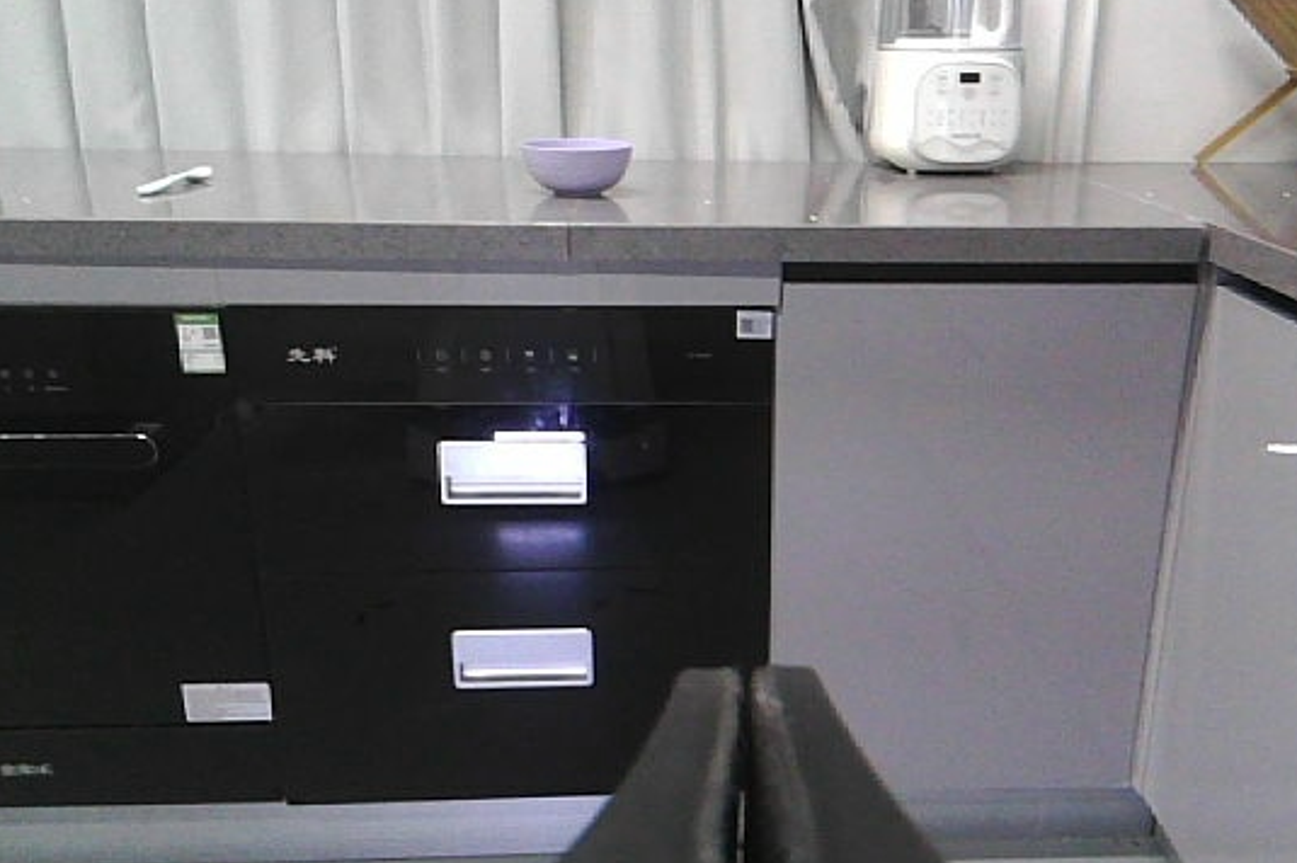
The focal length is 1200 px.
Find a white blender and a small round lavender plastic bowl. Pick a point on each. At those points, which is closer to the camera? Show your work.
White blender: at (941, 112), depth ≈ 164.1 cm
Small round lavender plastic bowl: at (566, 166), depth ≈ 139.0 cm
Comparison: 139.0 < 164.1
Closer: small round lavender plastic bowl
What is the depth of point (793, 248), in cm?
127.0
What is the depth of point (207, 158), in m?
1.688
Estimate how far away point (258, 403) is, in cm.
130.7
